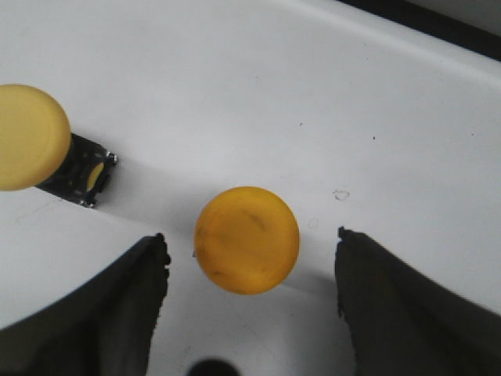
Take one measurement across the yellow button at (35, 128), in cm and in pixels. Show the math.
Physical size ~ 3.4 cm
Edge pixels: (35, 88), (35, 184)
Size in the image = 184 - 88 = 96 px
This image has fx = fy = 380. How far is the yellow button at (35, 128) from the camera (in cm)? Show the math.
Depth = focal length * physical size / size in the image = 380 * 3.4 / 96 = 13.5 cm
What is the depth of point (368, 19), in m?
0.242
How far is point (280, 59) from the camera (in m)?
0.231
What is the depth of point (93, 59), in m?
0.219
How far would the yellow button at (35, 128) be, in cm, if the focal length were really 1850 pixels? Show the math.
Depth = focal length * physical size / size in the image = 1850 * 3.4 / 96 = 65.5 cm
